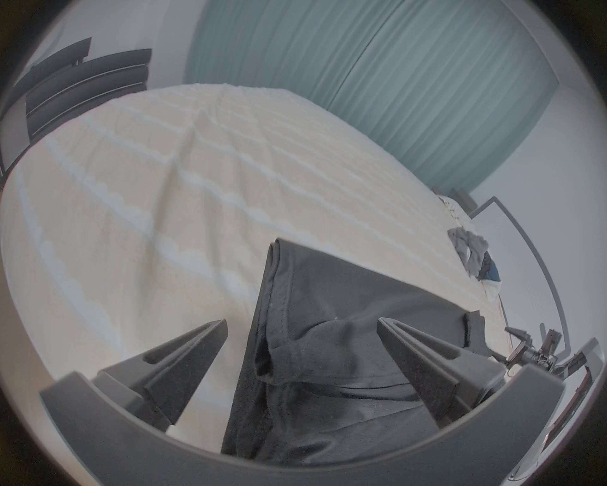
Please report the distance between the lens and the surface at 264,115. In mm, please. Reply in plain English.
The distance from the camera to the surface at 264,115 is 338 millimeters.

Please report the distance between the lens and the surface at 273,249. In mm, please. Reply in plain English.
The distance from the camera to the surface at 273,249 is 146 millimeters.

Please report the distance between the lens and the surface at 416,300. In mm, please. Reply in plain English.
The distance from the camera to the surface at 416,300 is 191 millimeters.

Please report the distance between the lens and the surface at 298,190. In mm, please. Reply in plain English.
The distance from the camera to the surface at 298,190 is 213 millimeters.

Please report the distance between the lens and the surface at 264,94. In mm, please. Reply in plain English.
The distance from the camera to the surface at 264,94 is 534 millimeters.

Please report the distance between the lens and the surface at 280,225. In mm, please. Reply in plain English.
The distance from the camera to the surface at 280,225 is 166 millimeters.

